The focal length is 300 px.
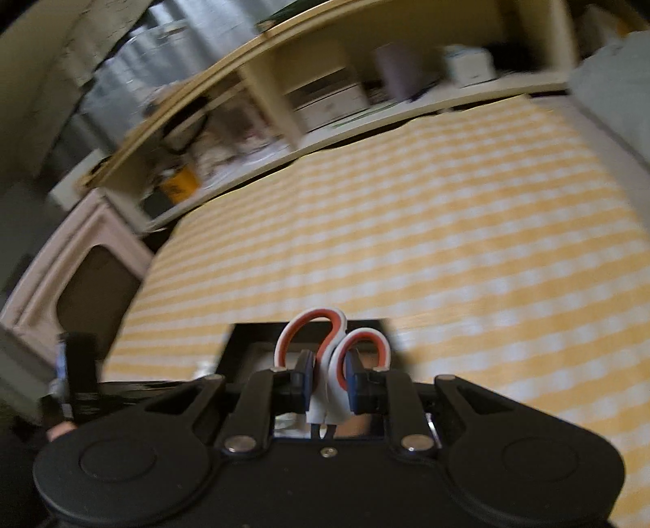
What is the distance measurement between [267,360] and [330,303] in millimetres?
111

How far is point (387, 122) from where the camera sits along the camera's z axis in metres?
0.576

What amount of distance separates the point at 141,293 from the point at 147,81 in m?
0.793

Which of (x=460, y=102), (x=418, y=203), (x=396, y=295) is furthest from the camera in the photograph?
(x=460, y=102)

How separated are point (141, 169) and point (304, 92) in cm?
73.5

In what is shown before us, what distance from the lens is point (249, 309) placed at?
45.4 centimetres

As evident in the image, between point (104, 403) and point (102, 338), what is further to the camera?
point (102, 338)

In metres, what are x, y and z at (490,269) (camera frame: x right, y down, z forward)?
(0.179, -0.014, 0.307)

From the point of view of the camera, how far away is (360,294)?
38.0 centimetres

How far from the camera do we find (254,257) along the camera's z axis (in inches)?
20.57

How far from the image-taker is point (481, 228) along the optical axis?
34.1 cm

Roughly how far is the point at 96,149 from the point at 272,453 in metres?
1.549

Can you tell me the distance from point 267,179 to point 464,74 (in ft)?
1.719

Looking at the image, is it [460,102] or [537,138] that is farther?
[460,102]

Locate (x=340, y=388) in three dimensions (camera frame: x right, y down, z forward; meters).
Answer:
(0.004, 0.045, 0.123)

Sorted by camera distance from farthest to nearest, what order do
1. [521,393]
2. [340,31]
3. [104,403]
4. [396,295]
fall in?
[340,31]
[396,295]
[521,393]
[104,403]

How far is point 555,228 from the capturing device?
0.940ft

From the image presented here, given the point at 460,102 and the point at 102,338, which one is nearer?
the point at 460,102

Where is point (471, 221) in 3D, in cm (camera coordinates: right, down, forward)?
(17.9, -7.7, 35.5)

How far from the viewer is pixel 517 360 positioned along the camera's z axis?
0.784ft

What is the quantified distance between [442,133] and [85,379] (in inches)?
23.94

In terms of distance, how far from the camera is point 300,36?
0.584m

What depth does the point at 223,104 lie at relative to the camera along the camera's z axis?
680 millimetres
